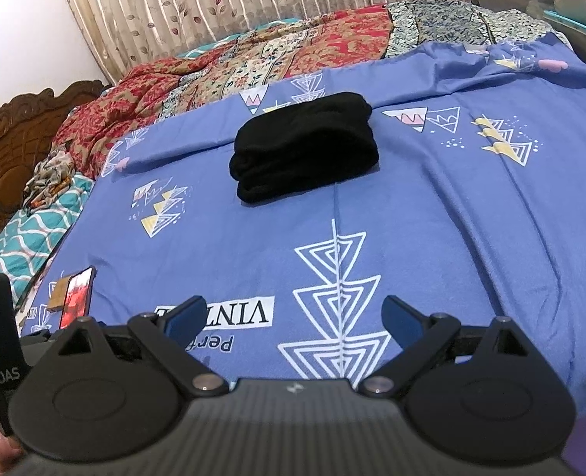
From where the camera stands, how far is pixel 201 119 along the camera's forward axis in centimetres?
68.9

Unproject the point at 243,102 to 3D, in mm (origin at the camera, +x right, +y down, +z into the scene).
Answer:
(-122, -335, 654)

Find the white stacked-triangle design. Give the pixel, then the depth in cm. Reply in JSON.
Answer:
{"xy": [338, 311], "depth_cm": 26.2}

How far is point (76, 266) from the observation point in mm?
495

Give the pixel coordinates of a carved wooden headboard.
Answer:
[17, 136]

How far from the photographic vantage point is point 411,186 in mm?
332

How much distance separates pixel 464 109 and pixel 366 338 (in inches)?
17.49

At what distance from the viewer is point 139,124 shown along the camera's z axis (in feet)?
2.88

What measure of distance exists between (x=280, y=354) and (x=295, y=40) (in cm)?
88.0

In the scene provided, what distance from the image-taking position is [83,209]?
2.299 feet

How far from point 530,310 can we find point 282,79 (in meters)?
0.67

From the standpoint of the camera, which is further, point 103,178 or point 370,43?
point 103,178

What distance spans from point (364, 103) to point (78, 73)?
1.65 metres

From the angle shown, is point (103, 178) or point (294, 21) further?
point (294, 21)

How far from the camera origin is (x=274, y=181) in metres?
0.40

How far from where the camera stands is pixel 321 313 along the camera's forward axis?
0.877 ft

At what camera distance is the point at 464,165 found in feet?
1.07

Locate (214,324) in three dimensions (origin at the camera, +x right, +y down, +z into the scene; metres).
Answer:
(-0.087, 0.095, 0.302)

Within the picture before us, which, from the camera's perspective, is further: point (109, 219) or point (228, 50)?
point (228, 50)
